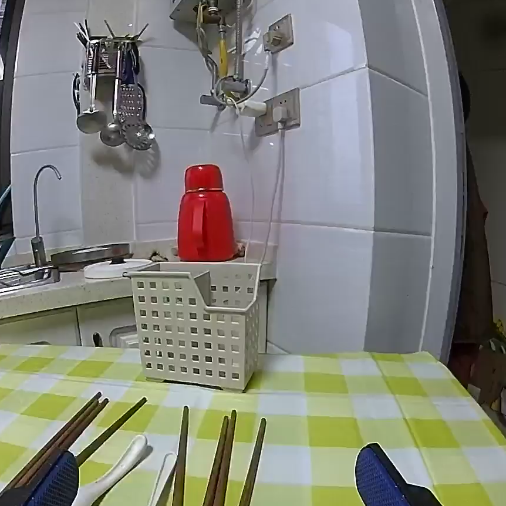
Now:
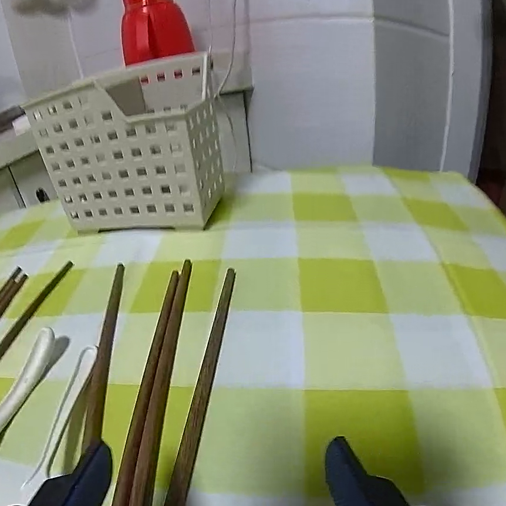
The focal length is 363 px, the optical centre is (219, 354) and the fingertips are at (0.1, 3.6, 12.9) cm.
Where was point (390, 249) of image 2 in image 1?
[370, 411]
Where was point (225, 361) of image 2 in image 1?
[262, 469]
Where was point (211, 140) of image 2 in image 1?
[254, 329]
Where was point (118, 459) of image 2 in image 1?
out of view
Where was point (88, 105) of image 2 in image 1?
[181, 290]
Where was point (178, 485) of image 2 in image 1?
out of view
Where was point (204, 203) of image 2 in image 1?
[245, 374]
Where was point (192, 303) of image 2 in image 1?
[238, 437]
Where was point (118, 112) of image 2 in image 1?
[201, 300]
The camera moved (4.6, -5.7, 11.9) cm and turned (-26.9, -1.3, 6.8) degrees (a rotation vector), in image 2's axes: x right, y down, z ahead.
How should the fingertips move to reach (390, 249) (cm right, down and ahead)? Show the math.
Match in image 1: (370, 411)
Lens distortion: too large to triangulate
Depth ≈ 25.1 cm
Right of the camera ≈ 13.3 cm
Down from the camera ≈ -8.2 cm
Offset = (right, down, depth) − fingertips = (13.3, -8.2, 25.1) − (0.1, 3.6, 12.9) = (13.2, -11.8, 12.2) cm
Between the fingers? no
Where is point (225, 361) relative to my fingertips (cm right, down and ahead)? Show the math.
Match in image 1: (262, 469)
Lens distortion: too large to triangulate
Depth ≈ 20.0 cm
Right of the camera = (x − centre x) × depth / focal length = (225 − 219) × 20.0 / 363 = 0.3 cm
Down from the camera = (y − centre y) × depth / focal length = (361 − 354) × 20.0 / 363 = 0.4 cm
Offset = (right, down, depth) − fingertips = (0.3, 0.4, 20.0) − (0.1, 3.6, 12.9) = (0.2, -3.2, 7.1) cm
Between the fingers? no
